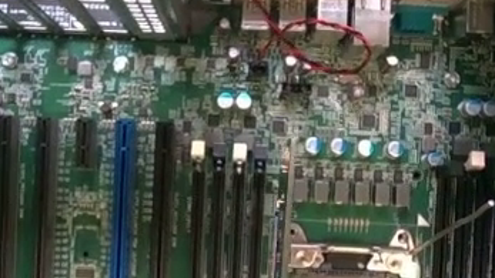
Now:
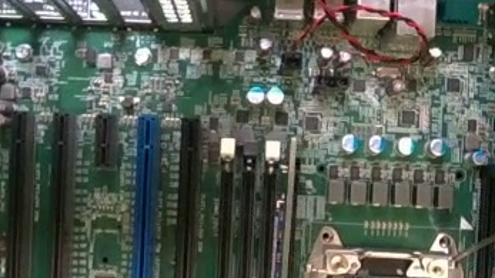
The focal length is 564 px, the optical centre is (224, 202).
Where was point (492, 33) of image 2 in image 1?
[447, 42]
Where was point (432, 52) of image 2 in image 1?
[390, 60]
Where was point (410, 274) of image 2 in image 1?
[370, 267]
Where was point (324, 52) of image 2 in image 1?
[289, 60]
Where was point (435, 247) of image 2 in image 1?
[394, 242]
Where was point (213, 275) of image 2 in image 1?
[186, 269]
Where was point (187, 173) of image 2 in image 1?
[161, 173]
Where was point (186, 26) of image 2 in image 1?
[160, 36]
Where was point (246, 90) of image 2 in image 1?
[216, 95]
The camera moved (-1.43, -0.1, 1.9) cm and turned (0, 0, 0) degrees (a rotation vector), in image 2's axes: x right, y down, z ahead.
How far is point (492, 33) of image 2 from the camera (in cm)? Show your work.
Match in image 1: (447, 42)
Lens distortion: small
Without the rotation = (447, 42) rotated by (0, 0, 0) degrees = (447, 42)
Disparity in x = 447 - 492 = -45 px
Pixels from centre = 447 - 224 = 223 px
Depth = (focal length × move right - pixels from centre × move ahead) / disparity = (564 × (-1.43) - 223 × 1.9) / (-45) = (-806.52 - 423.7) / (-45) = -1230.22 / (-45) = 27.3 cm
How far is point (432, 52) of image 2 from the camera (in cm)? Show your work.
Match in image 1: (390, 60)
Lens distortion: small
Without the rotation = (390, 60) rotated by (0, 0, 0) degrees = (390, 60)
Disparity in x = 390 - 432 = -42 px
Pixels from centre = 390 - 224 = 166 px
Depth = (focal length × move right - pixels from centre × move ahead) / disparity = (564 × (-1.43) - 166 × 1.9) / (-42) = (-806.52 - 315.4) / (-42) = -1121.92 / (-42) = 26.7 cm
